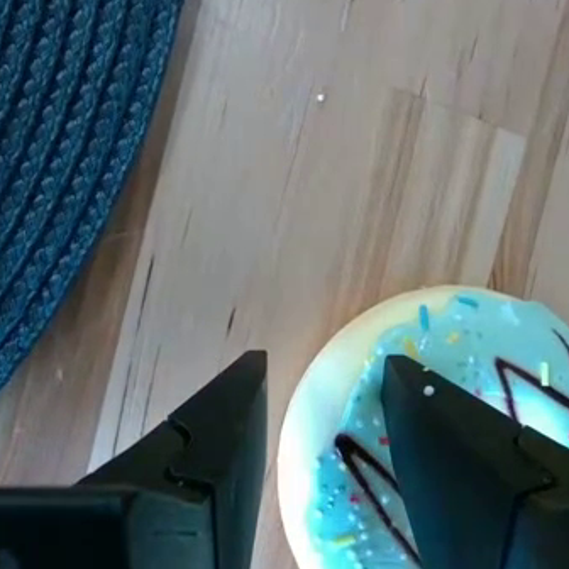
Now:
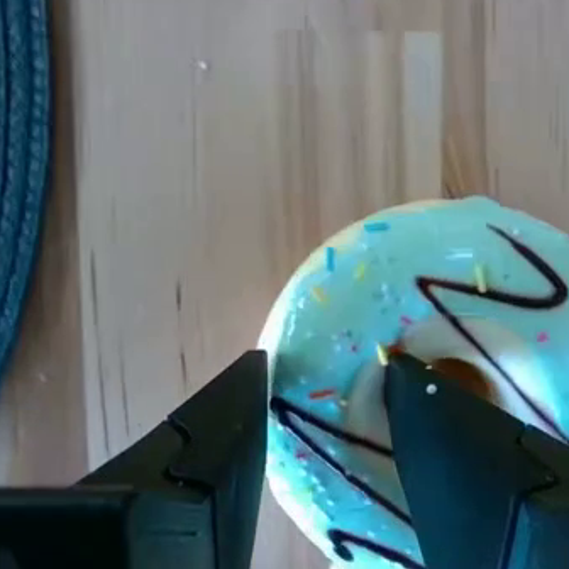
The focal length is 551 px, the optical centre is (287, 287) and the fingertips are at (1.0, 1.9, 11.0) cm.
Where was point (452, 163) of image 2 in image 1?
[504, 257]
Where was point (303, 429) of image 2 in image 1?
[365, 473]
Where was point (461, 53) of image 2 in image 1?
[537, 163]
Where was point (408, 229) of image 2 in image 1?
[494, 312]
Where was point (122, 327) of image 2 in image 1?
[165, 339]
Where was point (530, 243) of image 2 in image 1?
out of view
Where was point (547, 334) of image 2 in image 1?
out of view
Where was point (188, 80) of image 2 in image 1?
[303, 105]
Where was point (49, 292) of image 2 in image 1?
[98, 279]
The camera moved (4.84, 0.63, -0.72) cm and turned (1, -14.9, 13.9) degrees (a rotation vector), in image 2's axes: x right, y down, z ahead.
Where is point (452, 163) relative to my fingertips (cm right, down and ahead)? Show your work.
In image 1: (504, 257)
Lens distortion: small
With the camera's turn undone = (504, 257) rotated by (-1, 14.9, -13.9) degrees = (675, 185)
Parallax in x = 675 - 452 = 223 px
Pixels from centre = 675 - 287 = 388 px
Depth = (focal length * move right - pixels from centre * move ahead) / parallax = (551 * 4.84 - 388 * (-0.72)) / 223 = (2666.84 - (-279.36)) / 223 = 2946.2 / 223 = 13.2 cm
Right of the camera = (x - centre x) * depth / focal length = (452 - 287) * 13.2 / 551 = 4.0 cm
Down from the camera = (y - centre y) * depth / focal length = (163 - 287) * 13.2 / 551 = -3.0 cm
Offset = (right, down, depth) - fingertips = (4.0, -3.0, 13.2) - (1.0, 1.9, 11.0) = (3.0, -4.9, 2.2) cm
Between the fingers? no
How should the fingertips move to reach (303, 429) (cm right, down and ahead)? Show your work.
In image 1: (365, 473)
Lens distortion: small
With the camera's turn undone = (365, 473) rotated by (-1, 14.9, -13.9) degrees = (570, 456)
Parallax in x = 570 - 303 = 267 px
Pixels from centre = 570 - 287 = 283 px
Depth = (focal length * move right - pixels from centre * move ahead) / parallax = (551 * 4.84 - 283 * (-0.72)) / 267 = (2666.84 - (-203.76)) / 267 = 2870.6 / 267 = 10.8 cm
Right of the camera = (x - centre x) * depth / focal length = (303 - 287) * 10.8 / 551 = 0.3 cm
Down from the camera = (y - centre y) * depth / focal length = (429 - 287) * 10.8 / 551 = 2.8 cm
Offset = (right, down, depth) - fingertips = (0.3, 2.8, 10.8) - (1.0, 1.9, 11.0) = (-0.7, 0.9, -0.2) cm
Between the fingers? yes
